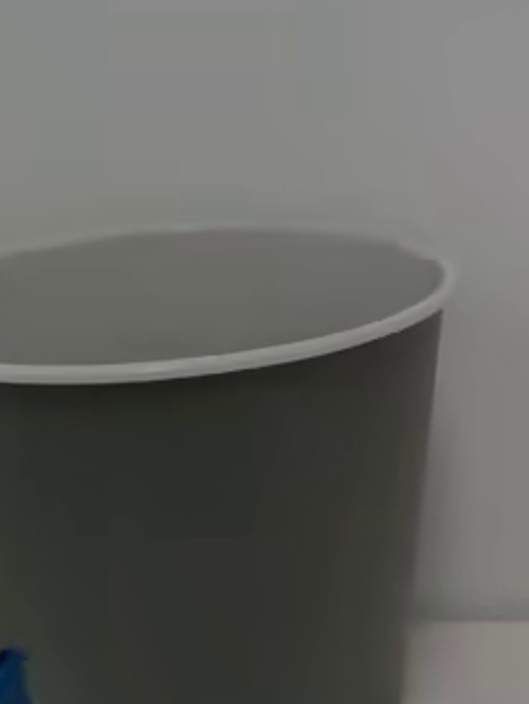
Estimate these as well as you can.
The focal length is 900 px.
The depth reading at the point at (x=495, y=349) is 44.1 centimeters.
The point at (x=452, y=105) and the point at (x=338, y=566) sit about 22.4 centimeters from each other.
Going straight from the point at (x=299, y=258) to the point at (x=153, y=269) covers 7.0 centimeters.
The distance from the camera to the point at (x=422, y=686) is 44.1 centimeters.
